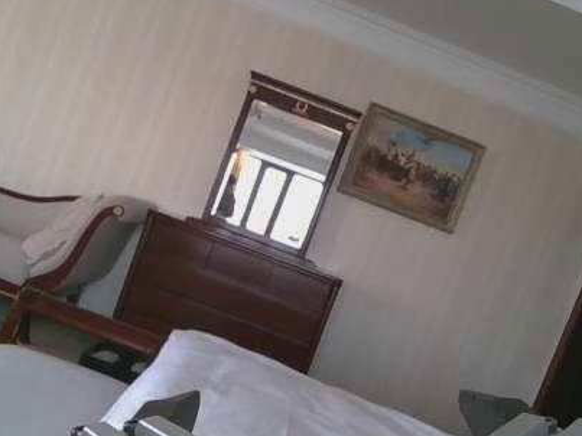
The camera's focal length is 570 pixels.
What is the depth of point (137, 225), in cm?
341.7
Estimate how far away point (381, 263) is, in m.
3.730
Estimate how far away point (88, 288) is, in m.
3.570
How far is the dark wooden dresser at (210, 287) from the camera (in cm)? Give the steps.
True size: about 113.9 cm
Endpoints: (133, 261), (323, 326)
Apparent size = sqrt((323 - 133)^2 + (326 - 261)^2) = 201 px
Distance = focal length * true size / apparent size = 570 * 113.9 / 201 = 323.0 cm
